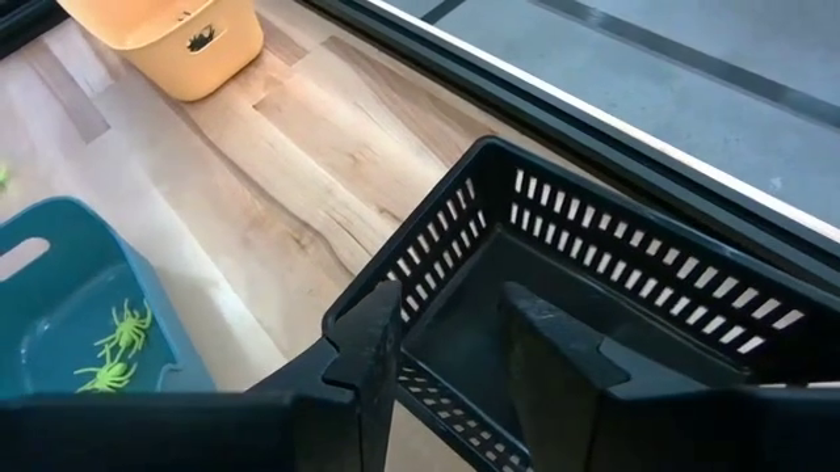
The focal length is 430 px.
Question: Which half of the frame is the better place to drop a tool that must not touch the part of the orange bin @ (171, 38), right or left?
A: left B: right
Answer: B

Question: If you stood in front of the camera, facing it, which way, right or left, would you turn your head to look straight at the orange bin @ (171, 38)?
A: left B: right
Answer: B

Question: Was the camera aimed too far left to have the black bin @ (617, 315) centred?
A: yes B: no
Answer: A

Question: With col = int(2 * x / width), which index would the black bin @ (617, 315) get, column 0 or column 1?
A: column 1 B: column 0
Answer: A

